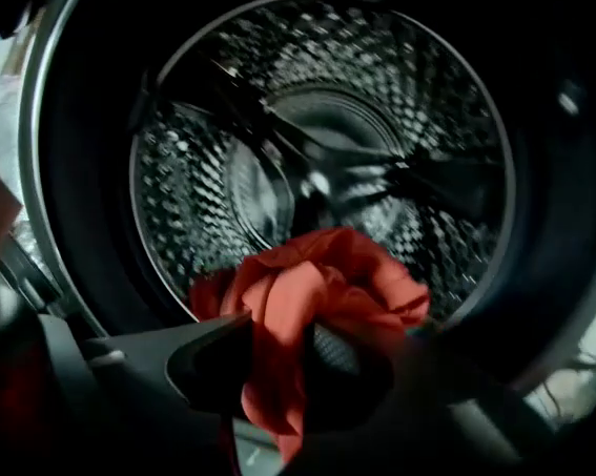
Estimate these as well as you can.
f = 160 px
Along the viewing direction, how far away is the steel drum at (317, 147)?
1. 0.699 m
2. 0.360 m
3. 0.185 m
2. 0.360 m
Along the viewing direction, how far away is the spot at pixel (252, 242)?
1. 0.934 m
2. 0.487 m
2. 0.487 m
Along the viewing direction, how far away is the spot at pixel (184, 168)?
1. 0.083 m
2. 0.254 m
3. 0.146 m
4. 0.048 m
2. 0.254 m
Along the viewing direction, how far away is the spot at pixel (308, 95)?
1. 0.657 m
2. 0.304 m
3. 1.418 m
2. 0.304 m
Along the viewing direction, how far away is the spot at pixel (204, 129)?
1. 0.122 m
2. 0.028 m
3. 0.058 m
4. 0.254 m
4. 0.254 m
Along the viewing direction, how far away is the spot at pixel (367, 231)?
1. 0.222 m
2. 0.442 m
2. 0.442 m
